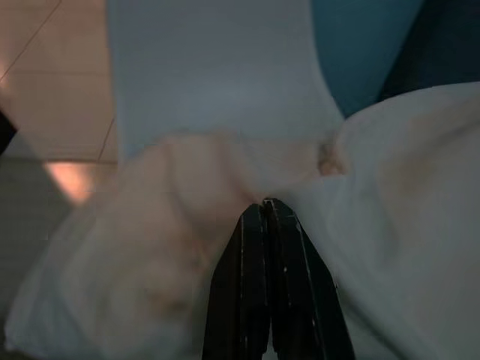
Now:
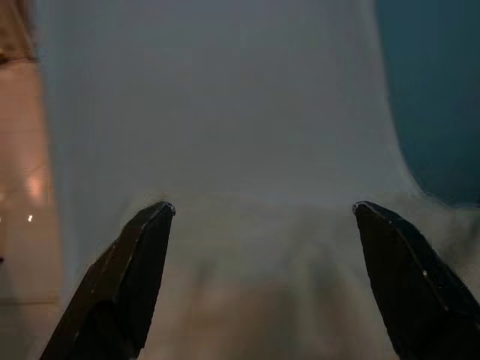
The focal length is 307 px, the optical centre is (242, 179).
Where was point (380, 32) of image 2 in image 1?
out of view
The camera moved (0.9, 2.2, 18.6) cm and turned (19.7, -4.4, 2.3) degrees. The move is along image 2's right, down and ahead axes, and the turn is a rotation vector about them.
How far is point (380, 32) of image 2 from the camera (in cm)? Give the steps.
In image 1: out of view, so can't triangulate
Depth ≈ 33.7 cm
